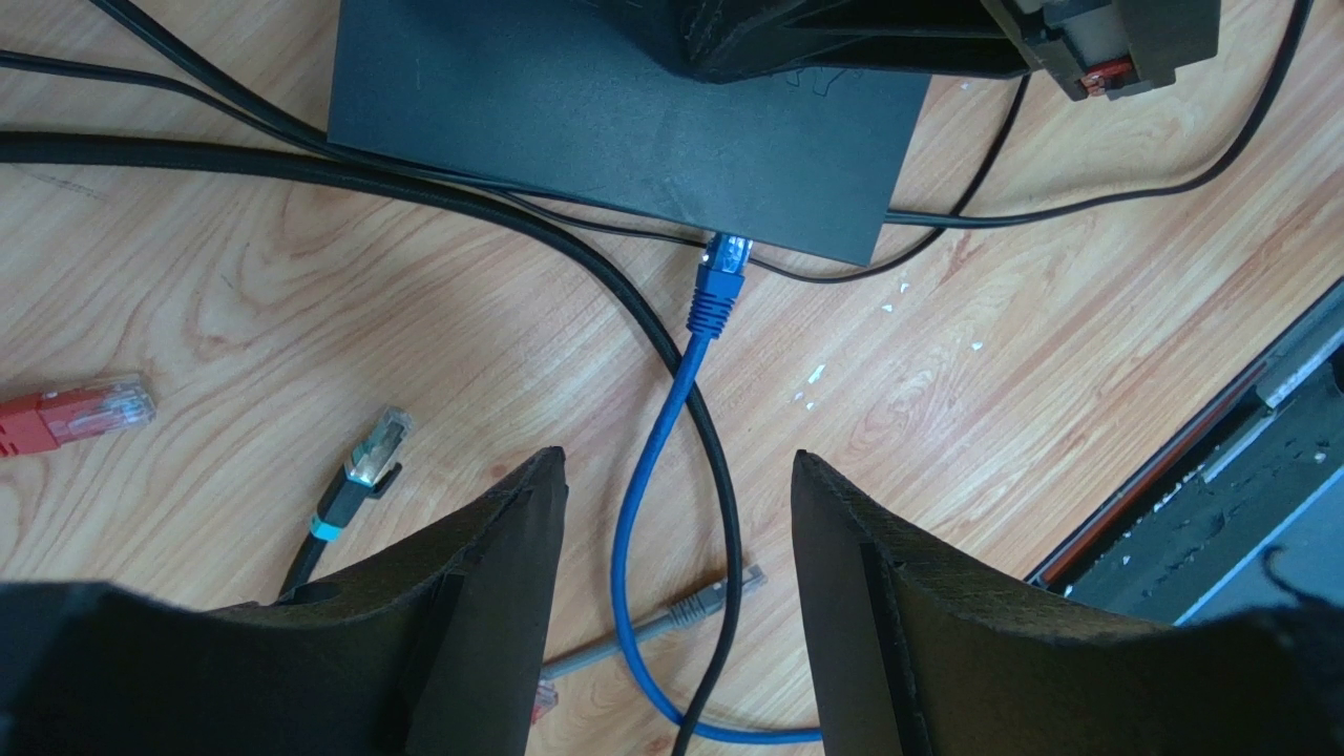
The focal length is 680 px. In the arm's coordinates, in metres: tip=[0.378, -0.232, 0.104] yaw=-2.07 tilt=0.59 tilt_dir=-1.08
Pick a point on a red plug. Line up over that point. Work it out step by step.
Red plug: pixel (54, 418)
Going straight down, the gripper lands at: (587, 342)
Offset right in the image ≈ -0.144 m
Offset up in the image ≈ -0.002 m
Image right, in the arm's axes = (cos(yaw), sin(yaw)) = (cos(-2.07), sin(-2.07)) = (-0.479, -0.878)
Image up, in the arm's axes = (-sin(yaw), cos(yaw)) = (0.878, -0.479)
Move = offset right * image right + offset up * image up = -0.144 * (-0.479, -0.878) + (-0.002) * (0.878, -0.479) = (0.067, 0.127) m
Goal = tip + move = (0.378, -0.232) + (0.067, 0.127) = (0.445, -0.105) m
Length of the move = sqrt(0.067^2 + 0.127^2) = 0.144 m
Already lined up (within 0.02 m)? 0.144 >= 0.02, so no
